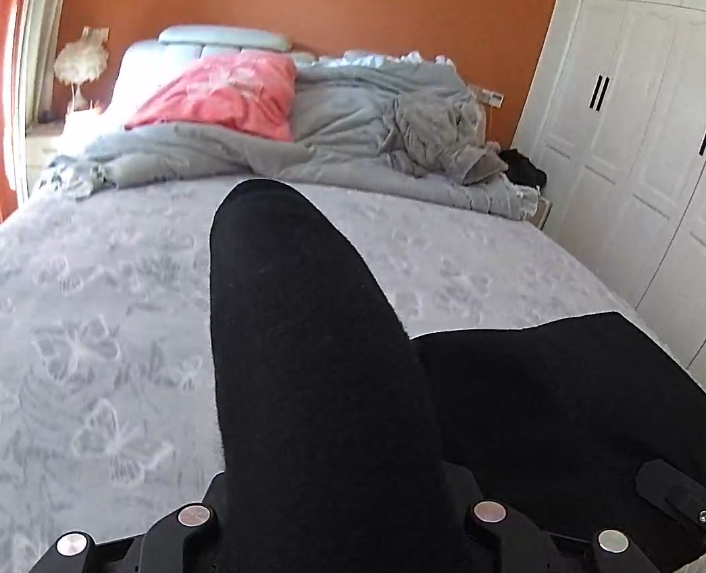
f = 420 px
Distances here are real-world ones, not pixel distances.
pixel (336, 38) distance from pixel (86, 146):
1428 mm
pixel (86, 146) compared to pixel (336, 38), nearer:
Pixel (86, 146)
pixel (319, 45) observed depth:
1933 mm
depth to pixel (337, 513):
65 mm
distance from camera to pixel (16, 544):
239 mm
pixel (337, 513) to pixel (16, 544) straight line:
408 mm
